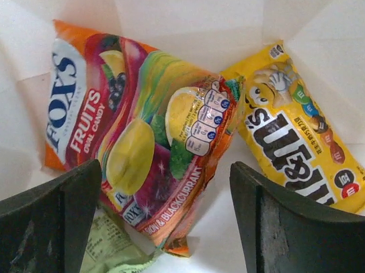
<question>What is the fingertip distance to the green packet at 107,260? Give it in centimeters.</question>
<answer>7.6</answer>
